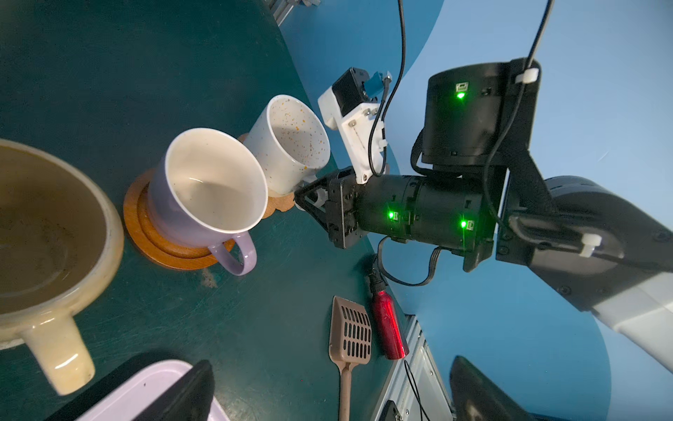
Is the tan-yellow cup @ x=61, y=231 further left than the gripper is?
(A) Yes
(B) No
A
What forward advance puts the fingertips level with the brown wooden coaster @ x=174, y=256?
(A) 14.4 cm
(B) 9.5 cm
A
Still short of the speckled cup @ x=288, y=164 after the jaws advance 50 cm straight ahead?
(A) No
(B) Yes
A
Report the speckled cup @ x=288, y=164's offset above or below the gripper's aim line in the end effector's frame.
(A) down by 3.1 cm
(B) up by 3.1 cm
B
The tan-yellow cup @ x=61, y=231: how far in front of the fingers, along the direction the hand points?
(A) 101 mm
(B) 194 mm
A
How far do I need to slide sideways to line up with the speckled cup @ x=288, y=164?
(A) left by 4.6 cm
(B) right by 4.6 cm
A
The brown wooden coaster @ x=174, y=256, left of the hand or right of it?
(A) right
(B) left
B
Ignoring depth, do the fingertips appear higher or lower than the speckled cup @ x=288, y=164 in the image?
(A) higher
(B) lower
B
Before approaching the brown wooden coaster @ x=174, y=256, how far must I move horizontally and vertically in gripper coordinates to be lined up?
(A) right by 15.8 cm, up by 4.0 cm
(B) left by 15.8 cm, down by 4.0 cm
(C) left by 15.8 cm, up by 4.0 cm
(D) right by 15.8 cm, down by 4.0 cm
B
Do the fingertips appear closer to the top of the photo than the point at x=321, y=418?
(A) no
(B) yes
B
